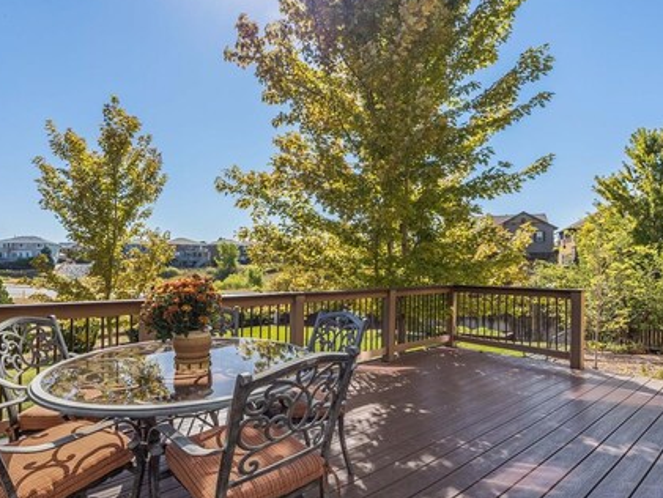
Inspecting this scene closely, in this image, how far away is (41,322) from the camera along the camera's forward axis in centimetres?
276

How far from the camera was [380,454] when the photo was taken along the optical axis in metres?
2.94

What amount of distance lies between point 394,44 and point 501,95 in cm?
185

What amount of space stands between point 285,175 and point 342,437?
4570 millimetres

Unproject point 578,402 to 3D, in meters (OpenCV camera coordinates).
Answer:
(2.35, 1.48, 4.21)

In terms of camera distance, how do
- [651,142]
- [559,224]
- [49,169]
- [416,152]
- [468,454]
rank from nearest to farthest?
[468,454] < [416,152] < [49,169] < [651,142] < [559,224]

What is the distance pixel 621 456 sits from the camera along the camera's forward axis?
3.05 meters

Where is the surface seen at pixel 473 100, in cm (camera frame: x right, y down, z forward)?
(206, -219, 652)

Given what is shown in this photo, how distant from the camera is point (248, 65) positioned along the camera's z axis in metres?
6.42

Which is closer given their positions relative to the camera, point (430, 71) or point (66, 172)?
point (430, 71)

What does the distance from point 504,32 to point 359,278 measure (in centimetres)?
425

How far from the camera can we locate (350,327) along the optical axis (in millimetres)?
3176

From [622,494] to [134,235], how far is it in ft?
25.3

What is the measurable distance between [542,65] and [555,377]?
4.28 meters

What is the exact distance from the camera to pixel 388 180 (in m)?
5.98

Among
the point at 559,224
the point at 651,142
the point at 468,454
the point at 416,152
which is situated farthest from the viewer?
the point at 559,224

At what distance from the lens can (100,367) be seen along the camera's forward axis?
230 centimetres

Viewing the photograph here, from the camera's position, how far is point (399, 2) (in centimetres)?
601

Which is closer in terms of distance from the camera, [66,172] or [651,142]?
[66,172]

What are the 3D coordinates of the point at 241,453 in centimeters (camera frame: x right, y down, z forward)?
(-39, 88, 178)

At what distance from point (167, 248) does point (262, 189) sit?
275 cm

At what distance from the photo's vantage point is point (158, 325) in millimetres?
2256
